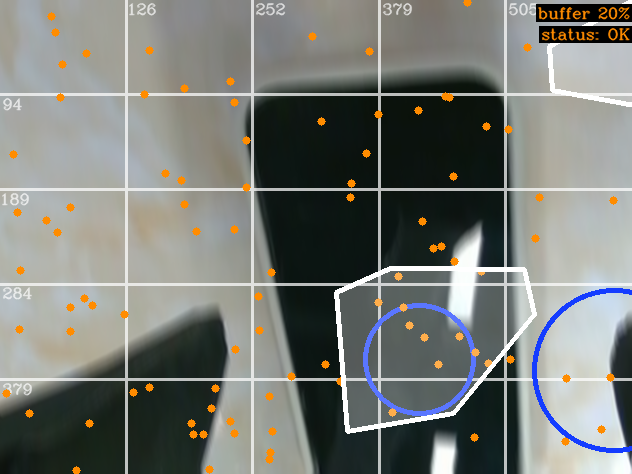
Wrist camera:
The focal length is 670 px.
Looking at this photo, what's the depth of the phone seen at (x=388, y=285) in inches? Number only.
7.6
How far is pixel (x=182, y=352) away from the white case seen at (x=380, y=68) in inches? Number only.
3.6
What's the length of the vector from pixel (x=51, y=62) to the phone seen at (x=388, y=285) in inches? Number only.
4.4
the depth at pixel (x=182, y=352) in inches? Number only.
5.0
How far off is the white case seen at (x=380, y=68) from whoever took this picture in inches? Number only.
6.9
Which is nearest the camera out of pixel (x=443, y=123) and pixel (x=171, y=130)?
pixel (x=443, y=123)
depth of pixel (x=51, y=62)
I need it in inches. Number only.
7.8
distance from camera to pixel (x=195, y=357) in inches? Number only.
5.4
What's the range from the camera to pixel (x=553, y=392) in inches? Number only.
8.2
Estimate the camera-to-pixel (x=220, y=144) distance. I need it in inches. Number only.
7.8
